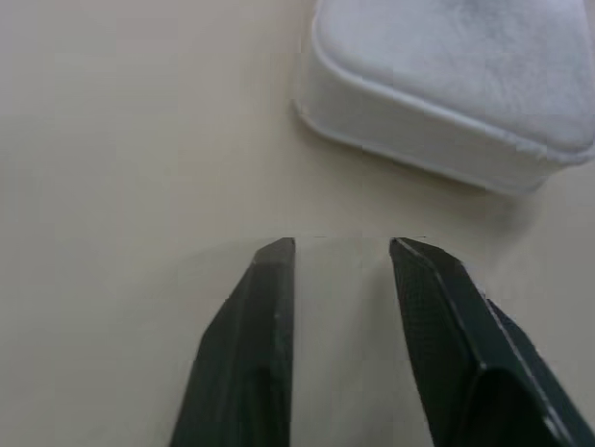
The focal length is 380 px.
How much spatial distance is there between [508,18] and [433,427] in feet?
0.351

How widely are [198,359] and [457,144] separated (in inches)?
3.27

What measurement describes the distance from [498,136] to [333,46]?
1.85 inches

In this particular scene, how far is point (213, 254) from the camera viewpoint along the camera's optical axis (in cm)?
10.0

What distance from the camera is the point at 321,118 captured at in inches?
4.21

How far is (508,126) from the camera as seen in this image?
0.093 metres

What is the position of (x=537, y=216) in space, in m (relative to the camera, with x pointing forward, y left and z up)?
(0.126, -0.081, 0.002)

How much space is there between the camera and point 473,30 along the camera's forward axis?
0.328ft

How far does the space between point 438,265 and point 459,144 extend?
42 mm

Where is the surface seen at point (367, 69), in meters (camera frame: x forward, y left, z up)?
(0.091, -0.017, 0.037)

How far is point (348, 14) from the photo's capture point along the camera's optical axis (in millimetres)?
94

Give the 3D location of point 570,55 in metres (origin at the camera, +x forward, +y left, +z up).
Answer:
(0.104, -0.076, 0.047)

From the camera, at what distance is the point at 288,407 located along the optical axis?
0.218ft

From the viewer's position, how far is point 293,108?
0.121m

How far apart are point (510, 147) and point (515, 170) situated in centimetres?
1.1

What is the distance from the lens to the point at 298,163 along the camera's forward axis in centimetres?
11.5

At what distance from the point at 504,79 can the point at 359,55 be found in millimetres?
38

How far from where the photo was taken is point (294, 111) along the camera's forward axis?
12.1 centimetres
